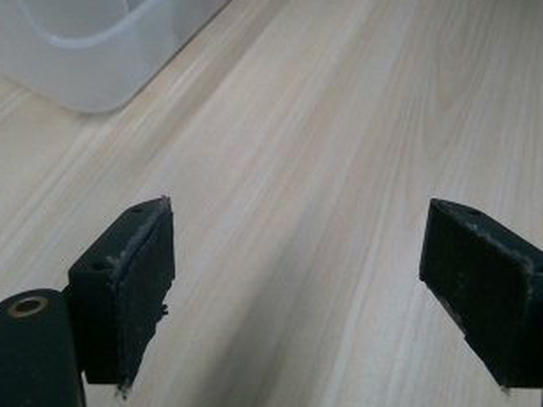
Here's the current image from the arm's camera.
In this image, the depth of the point at (437, 261) is roughly 91mm.
The range offset of the point at (328, 22) beyond the point at (85, 338) is 181mm.
The z-distance from the camera to the point at (193, 275) is 157mm.
Seen from the camera, the point at (131, 22) lies at a depth of 147mm.
The distance between the lens and the point at (444, 291) is 89mm.
The range from the camera to the point at (50, 45) is 134mm.
